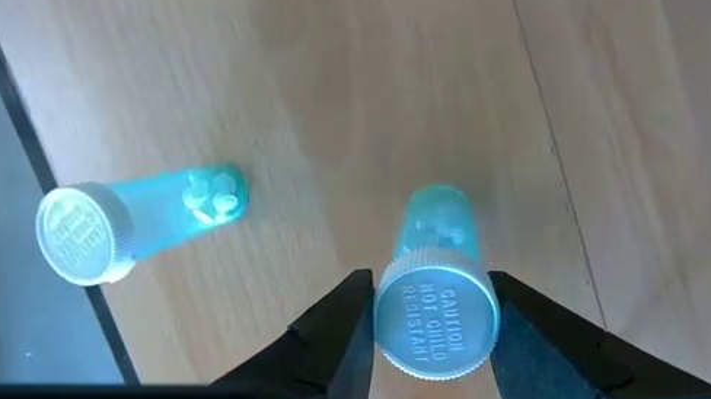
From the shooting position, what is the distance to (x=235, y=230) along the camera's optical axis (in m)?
0.181

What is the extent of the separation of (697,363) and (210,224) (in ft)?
0.527

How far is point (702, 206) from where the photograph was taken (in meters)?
0.122

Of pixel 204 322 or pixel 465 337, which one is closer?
pixel 465 337

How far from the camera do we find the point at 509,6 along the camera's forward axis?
0.131m

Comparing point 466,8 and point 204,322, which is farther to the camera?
point 204,322

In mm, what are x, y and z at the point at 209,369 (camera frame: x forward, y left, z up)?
(200, 61, -71)

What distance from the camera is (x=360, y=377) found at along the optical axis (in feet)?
0.265

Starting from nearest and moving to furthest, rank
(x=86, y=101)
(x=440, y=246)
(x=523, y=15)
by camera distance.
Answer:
1. (x=440, y=246)
2. (x=523, y=15)
3. (x=86, y=101)

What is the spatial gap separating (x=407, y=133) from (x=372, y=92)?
0.017 m

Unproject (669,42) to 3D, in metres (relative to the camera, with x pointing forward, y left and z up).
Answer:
(0.118, -0.082, 0.041)

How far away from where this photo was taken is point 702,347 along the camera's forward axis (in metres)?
0.129

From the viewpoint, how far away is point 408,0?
14.1cm

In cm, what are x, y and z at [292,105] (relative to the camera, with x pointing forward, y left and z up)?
(16.2, 2.1, 3.1)

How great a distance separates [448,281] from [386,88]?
80mm

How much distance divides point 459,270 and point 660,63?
0.281 feet

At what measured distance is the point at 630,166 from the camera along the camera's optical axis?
12.7 cm

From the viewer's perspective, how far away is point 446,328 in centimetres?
8.7

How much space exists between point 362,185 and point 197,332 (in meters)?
0.098

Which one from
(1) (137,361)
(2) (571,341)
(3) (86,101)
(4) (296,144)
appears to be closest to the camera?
(2) (571,341)

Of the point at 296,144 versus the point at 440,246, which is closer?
the point at 440,246

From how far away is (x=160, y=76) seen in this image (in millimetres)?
179
